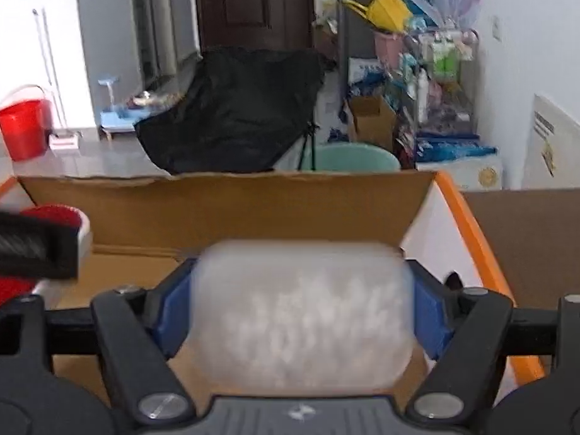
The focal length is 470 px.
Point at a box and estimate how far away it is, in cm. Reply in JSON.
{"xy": [373, 121], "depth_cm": 207.0}
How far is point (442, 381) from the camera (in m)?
0.063
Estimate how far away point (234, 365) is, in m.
0.105
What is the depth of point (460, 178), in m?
1.477
